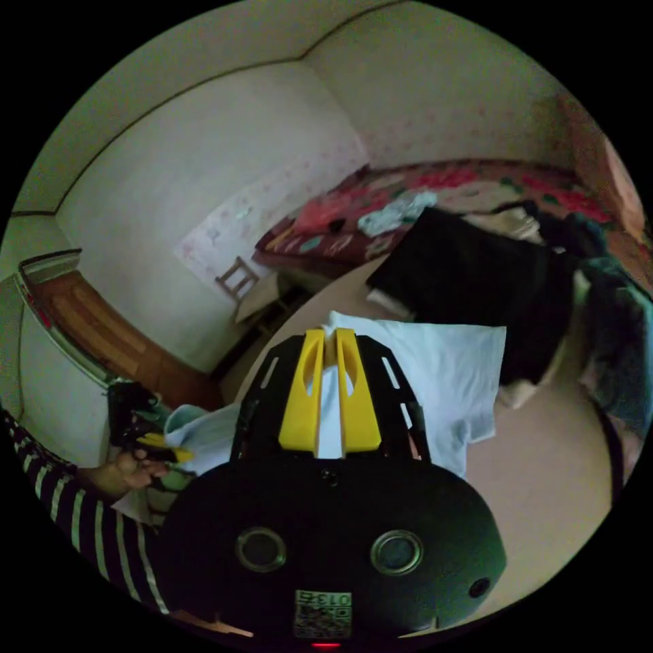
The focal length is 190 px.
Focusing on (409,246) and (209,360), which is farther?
(209,360)

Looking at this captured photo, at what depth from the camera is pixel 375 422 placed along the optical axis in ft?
0.214

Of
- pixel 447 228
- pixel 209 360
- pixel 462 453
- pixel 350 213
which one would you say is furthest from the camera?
pixel 209 360

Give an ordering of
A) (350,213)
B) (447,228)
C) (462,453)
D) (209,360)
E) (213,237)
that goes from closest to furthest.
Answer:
(462,453) < (447,228) < (350,213) < (213,237) < (209,360)

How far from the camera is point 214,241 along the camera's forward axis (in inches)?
55.29

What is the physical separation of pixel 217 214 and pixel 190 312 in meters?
0.907

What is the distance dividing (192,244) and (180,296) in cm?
46.3

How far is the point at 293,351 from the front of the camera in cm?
9.7

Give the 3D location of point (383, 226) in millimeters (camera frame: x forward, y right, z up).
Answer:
(754, 241, 475)

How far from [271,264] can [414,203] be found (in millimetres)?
1221

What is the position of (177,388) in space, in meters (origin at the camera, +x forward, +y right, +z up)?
(1.160, -1.159, -0.416)

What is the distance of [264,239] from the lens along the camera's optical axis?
1619 millimetres

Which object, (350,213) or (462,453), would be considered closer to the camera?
(462,453)

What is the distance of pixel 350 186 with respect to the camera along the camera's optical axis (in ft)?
5.431

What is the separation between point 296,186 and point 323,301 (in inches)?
67.59

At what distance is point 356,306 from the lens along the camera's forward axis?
18.89 inches

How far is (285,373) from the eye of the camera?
8.5 cm

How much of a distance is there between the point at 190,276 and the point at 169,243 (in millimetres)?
350

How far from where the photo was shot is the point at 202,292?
148.3 cm

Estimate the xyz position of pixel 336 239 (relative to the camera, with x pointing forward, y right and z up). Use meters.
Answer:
(0.928, 0.039, 0.490)

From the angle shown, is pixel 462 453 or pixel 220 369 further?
pixel 220 369

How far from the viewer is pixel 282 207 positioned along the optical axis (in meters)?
1.601

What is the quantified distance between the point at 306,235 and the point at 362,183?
1.024 m
